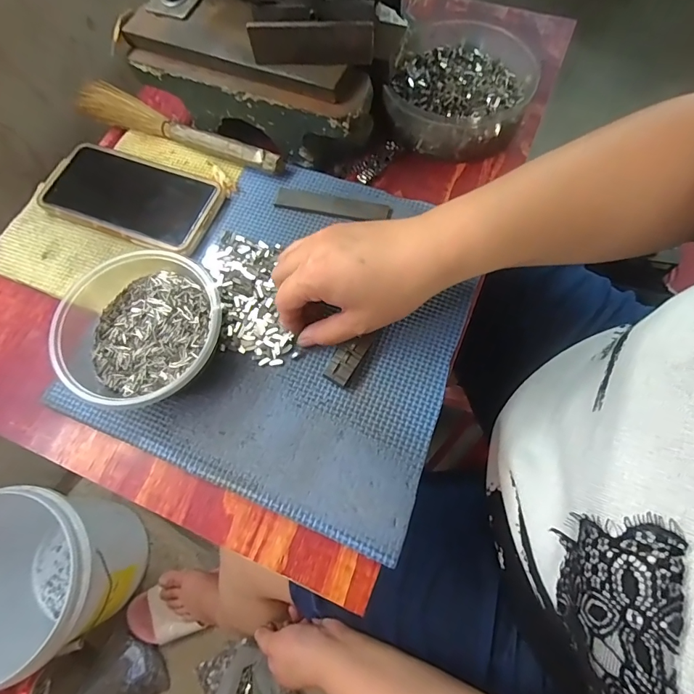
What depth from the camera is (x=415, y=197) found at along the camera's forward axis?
384 millimetres

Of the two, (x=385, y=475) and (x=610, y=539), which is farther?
(x=385, y=475)

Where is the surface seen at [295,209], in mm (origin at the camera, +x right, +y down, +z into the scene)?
(-45, -120, 370)

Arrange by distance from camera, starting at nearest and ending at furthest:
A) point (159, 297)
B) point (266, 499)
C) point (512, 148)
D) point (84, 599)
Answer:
point (266, 499), point (159, 297), point (512, 148), point (84, 599)

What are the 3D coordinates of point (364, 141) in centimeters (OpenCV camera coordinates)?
(1.7, -19.1, 39.3)

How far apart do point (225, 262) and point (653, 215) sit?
0.307m

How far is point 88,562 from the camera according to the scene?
0.666 metres

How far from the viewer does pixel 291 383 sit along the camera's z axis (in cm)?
31.3

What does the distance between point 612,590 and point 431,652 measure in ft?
0.852

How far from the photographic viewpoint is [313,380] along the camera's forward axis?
31.3cm

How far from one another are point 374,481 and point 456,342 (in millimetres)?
121

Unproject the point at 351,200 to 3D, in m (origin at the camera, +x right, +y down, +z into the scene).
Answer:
(0.004, -0.128, 0.370)

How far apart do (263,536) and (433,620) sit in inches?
7.80

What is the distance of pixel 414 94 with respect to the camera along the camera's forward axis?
0.389 m

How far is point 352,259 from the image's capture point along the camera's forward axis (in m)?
0.254

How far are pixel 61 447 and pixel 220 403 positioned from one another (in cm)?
12.4

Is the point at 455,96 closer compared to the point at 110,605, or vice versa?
the point at 455,96

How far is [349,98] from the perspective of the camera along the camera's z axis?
0.324m

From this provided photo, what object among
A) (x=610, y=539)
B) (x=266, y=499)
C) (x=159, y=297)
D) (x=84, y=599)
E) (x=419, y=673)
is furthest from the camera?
(x=84, y=599)

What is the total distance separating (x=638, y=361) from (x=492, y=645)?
11.29 inches

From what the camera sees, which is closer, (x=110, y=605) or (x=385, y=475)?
(x=385, y=475)

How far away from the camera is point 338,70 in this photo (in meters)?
0.321

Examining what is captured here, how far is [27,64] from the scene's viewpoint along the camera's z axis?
0.469 meters
